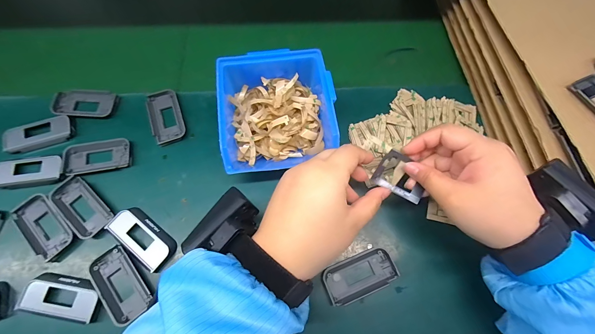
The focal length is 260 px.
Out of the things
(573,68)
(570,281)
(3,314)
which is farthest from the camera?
(573,68)

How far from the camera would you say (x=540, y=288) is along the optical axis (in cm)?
20.6

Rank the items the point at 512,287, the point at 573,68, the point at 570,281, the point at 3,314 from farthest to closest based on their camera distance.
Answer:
the point at 573,68
the point at 3,314
the point at 512,287
the point at 570,281

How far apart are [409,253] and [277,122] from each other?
0.21m

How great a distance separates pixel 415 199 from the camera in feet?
0.86

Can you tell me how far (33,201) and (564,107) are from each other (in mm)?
585

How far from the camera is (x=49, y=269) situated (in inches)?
10.48

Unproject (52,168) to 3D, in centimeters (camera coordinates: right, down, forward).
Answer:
(-28.0, 0.2, 29.8)

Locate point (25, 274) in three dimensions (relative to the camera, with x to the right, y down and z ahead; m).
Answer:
(-0.277, 0.110, 0.264)

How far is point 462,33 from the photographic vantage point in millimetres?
381

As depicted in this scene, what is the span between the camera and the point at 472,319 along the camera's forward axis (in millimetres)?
263

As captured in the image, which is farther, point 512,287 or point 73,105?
point 73,105

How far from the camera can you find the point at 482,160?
21.7 cm

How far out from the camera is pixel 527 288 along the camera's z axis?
20.9 centimetres

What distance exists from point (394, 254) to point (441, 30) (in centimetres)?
36.2

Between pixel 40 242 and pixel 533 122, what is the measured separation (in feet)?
1.79

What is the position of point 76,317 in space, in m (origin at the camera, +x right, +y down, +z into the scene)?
(-0.212, 0.144, 0.249)

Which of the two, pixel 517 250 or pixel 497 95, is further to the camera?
pixel 497 95

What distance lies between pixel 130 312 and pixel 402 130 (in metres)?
0.37

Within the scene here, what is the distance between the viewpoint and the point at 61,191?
29.3cm

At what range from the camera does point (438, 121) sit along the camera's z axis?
0.33 metres

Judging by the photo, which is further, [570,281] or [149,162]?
[149,162]

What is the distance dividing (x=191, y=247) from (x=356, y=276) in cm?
17.0
